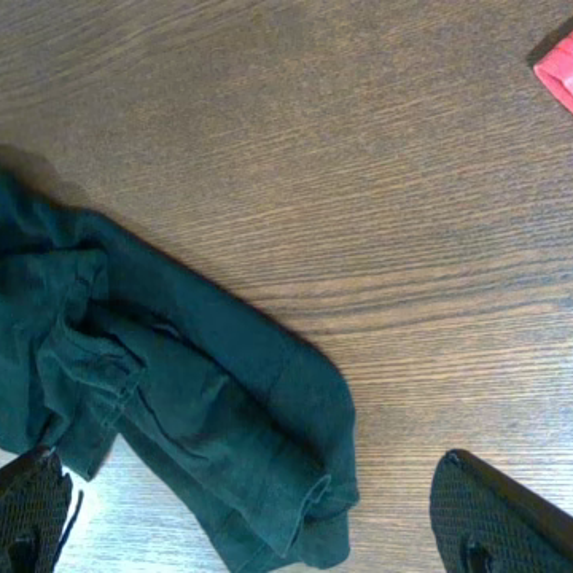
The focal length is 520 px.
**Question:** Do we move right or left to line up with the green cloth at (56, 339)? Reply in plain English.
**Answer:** I'd say left.

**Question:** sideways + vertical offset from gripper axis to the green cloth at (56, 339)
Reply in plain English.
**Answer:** Shift 12.0 cm to the left and 9.2 cm down.

